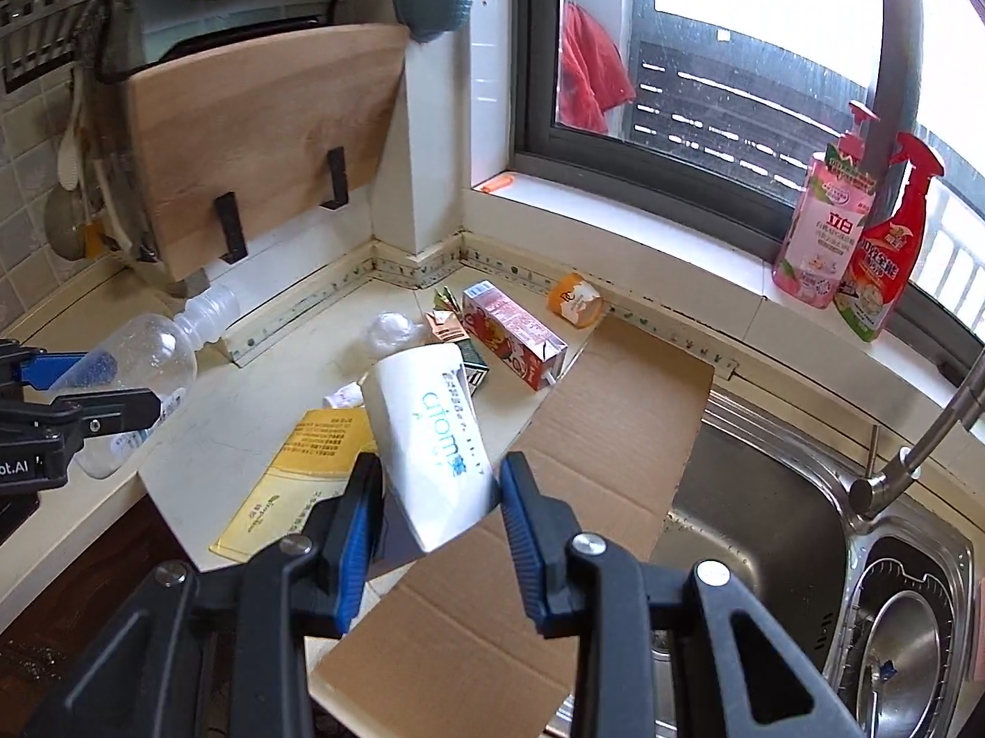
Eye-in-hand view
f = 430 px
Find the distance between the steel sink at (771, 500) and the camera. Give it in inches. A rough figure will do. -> About 15 inches from the camera.
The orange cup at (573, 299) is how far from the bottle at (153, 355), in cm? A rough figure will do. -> About 45 centimeters.
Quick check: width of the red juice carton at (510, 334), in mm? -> Close to 61 millimeters.
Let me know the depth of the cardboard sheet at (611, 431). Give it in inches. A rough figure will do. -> I'd estimate 16 inches.
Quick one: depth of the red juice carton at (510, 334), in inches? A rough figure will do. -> Approximately 18 inches.
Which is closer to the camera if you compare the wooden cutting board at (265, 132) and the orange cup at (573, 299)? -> It's the wooden cutting board.
